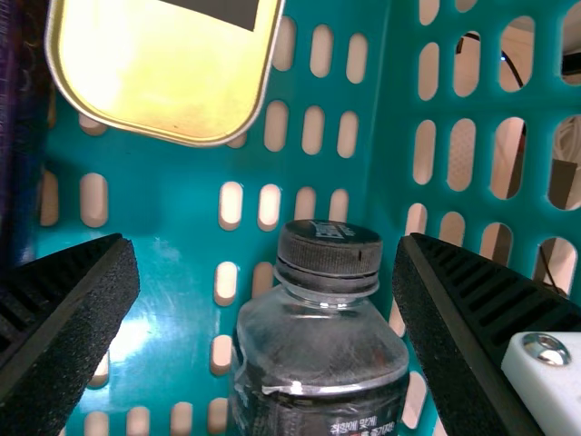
Of the spot at column 492, row 94 and the spot at column 258, row 62, the lower depth value goes to the spot at column 258, row 62.
Of the spot at column 157, row 331 and the spot at column 16, row 331, the lower depth value goes to the spot at column 16, row 331.
The distance from the camera to the spot at column 408, row 275 is 10 cm.
The spot at column 242, row 108 sits 10 cm from the camera.
